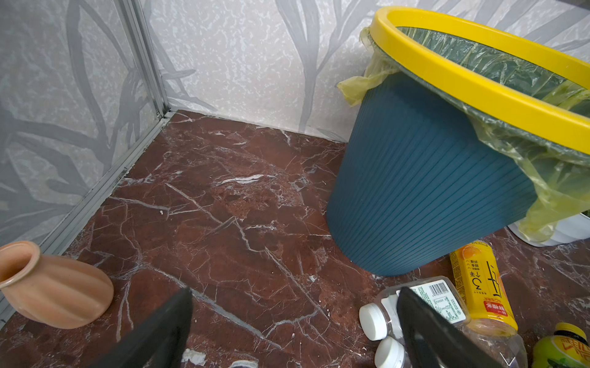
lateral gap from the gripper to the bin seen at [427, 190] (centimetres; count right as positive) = 13
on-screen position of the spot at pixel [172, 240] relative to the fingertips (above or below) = above
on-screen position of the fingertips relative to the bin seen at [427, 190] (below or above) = below
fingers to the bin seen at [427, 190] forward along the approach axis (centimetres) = 11
